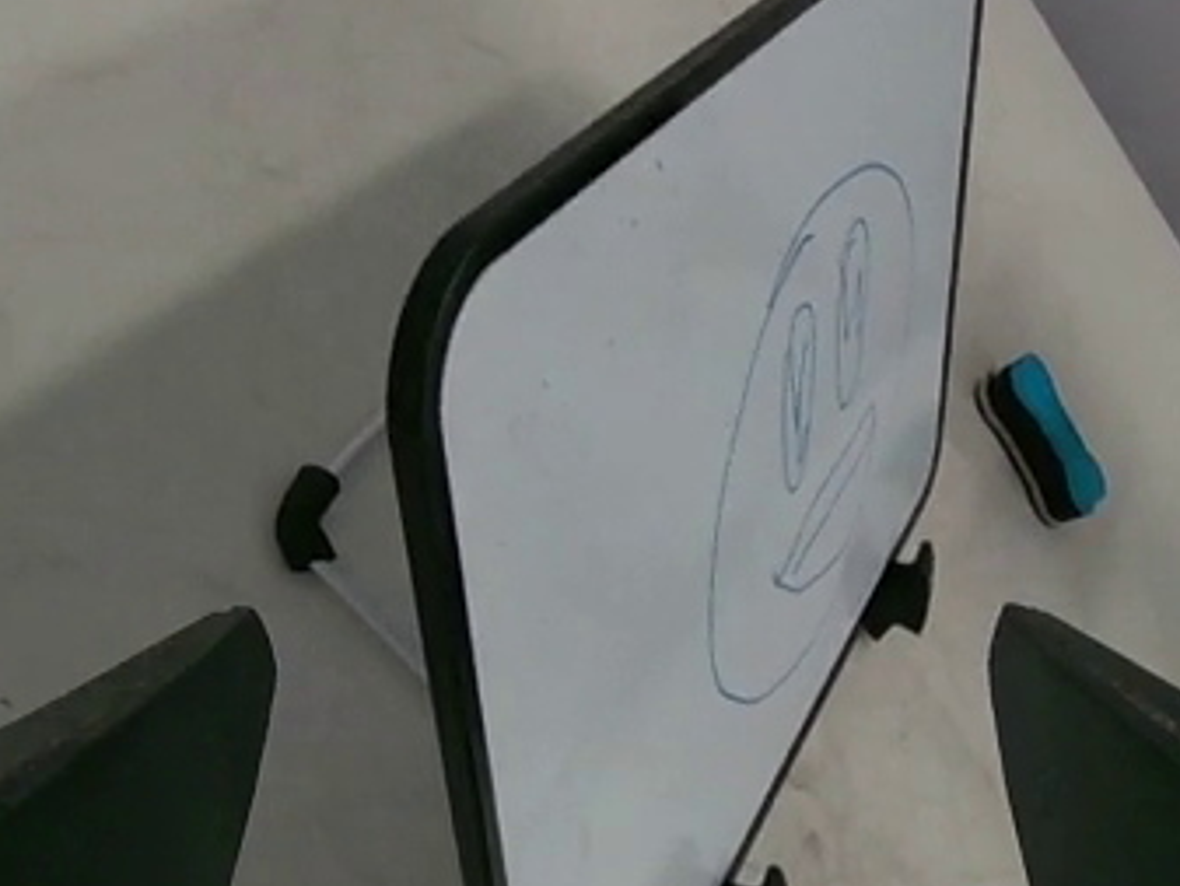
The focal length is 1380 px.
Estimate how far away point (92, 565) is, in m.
0.287
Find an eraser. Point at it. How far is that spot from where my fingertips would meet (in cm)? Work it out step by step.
Where the fingertips would meet: at (625, 643), depth ≈ 14.9 cm
Eraser: at (1045, 439), depth ≈ 58.3 cm
Ahead = object depth - fingertip depth = 58.3 - 14.9 = 43.4 cm
Right of the fingertips ≈ 17.3 cm
Down from the fingertips ≈ -3.6 cm
Total distance = √(ahead² + right² + down²) = √(43.4² + 17.3² + (-3.6)²) = 46.9 cm
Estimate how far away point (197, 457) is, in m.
0.314
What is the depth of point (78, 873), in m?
0.102
